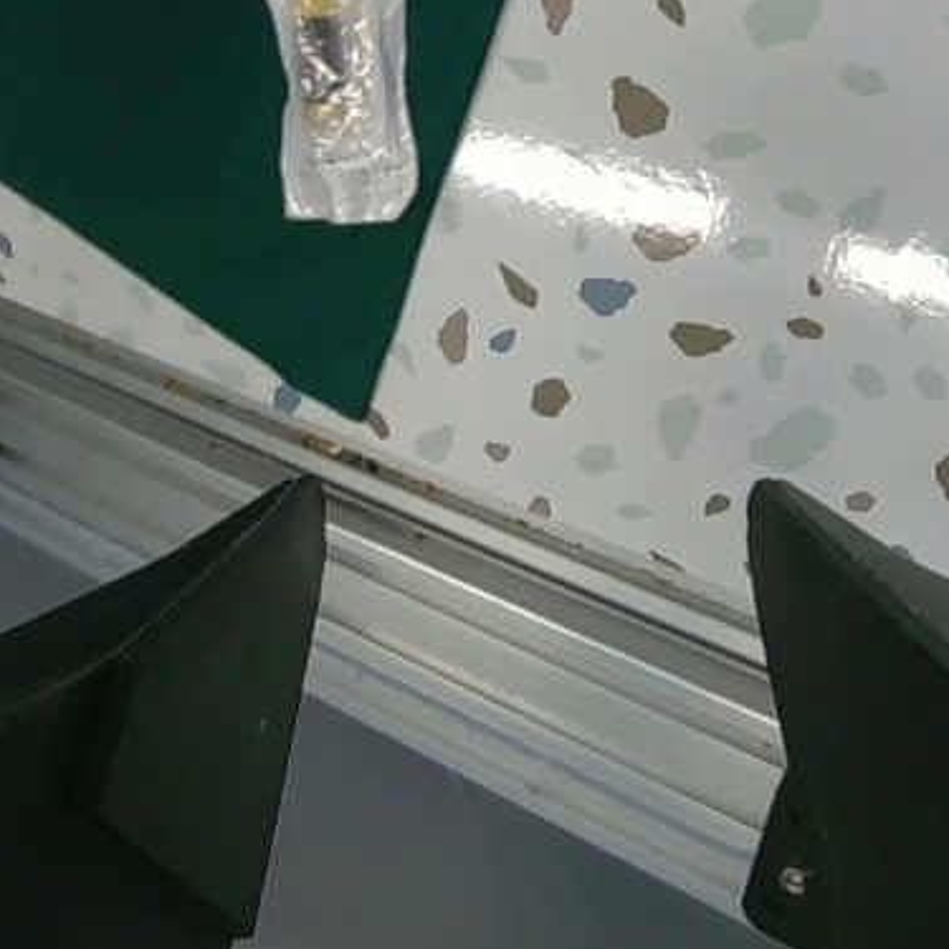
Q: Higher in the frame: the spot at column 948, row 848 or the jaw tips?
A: In the frame, the jaw tips appear higher than the spot at column 948, row 848.
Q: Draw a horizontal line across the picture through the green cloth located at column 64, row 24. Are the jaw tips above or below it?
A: In the picture, the jaw tips are below the green cloth located at column 64, row 24.
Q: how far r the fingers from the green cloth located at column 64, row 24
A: Close to 32.8 centimeters.
